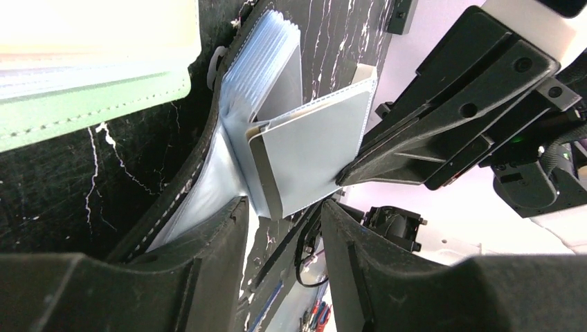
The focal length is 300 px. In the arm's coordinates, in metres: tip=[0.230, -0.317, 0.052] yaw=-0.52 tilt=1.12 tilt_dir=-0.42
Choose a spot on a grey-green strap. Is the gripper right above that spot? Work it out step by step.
Grey-green strap: at (39, 117)
Going straight down, the gripper lands at: (271, 199)
Gap right in the picture ≈ -0.057 m
Gap up in the picture ≈ 0.078 m
Picture right, in the arm's axes = (cos(yaw), sin(yaw)) = (cos(-0.52), sin(-0.52)) = (0.868, -0.497)
Picture up, in the arm's axes = (-sin(yaw), cos(yaw)) = (0.497, 0.868)
Move = gap right · picture right + gap up · picture up = -0.057 · (0.868, -0.497) + 0.078 · (0.497, 0.868) = (-0.011, 0.096) m
Target = tip + move = (0.230, -0.317) + (-0.011, 0.096) = (0.219, -0.221) m
Length of the move = √((-0.011)² + 0.096²) = 0.097 m
Lined up (within 0.02 m)? 0.097 ≥ 0.02, so no
